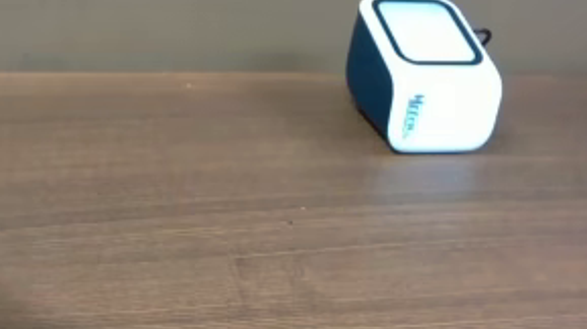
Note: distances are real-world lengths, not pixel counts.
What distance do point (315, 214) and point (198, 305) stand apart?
122mm

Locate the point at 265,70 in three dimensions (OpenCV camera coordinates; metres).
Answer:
(-0.031, -0.092, 0.667)

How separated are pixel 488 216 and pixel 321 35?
0.275 m

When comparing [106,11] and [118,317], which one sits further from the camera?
[106,11]

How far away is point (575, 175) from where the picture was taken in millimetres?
548

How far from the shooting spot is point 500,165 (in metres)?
0.544

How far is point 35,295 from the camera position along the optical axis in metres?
0.327

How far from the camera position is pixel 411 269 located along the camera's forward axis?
1.329 ft

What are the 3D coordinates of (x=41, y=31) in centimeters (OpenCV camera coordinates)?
(-22.6, -12.1, 57.6)

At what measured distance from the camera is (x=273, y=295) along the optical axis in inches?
14.25

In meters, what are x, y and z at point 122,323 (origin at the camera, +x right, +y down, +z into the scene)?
(-0.086, 0.081, 0.321)

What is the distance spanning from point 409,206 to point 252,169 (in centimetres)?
10.9

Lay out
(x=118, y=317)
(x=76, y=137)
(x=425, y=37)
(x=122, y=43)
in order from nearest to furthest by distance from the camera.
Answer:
(x=118, y=317) → (x=76, y=137) → (x=425, y=37) → (x=122, y=43)

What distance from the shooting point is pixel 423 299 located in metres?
0.381

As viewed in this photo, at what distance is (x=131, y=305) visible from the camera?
334 mm

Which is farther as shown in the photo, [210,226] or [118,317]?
[210,226]

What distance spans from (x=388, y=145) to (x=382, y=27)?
9.3cm

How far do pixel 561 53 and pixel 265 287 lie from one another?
529 mm

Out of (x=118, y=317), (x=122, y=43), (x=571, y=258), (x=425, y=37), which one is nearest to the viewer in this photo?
(x=118, y=317)

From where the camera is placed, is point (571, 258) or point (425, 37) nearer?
point (571, 258)

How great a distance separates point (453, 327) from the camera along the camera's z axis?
36.5 cm

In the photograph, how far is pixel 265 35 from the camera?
0.651 m

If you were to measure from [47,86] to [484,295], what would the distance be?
15.10 inches
